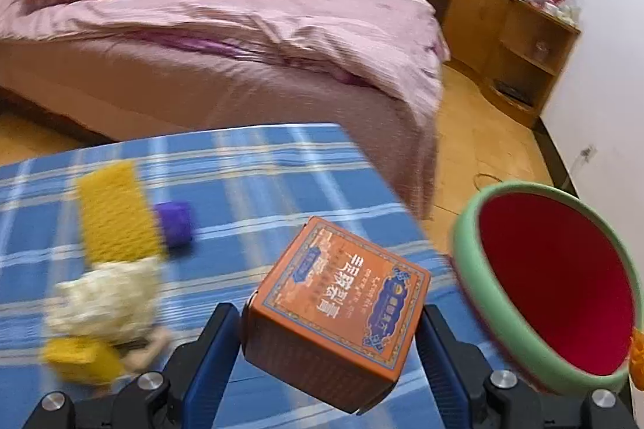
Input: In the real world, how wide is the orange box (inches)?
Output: about 1.9 inches
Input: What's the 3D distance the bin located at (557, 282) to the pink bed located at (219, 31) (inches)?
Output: about 34.9 inches
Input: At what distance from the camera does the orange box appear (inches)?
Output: about 3.9 inches
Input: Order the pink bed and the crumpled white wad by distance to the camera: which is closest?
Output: the crumpled white wad
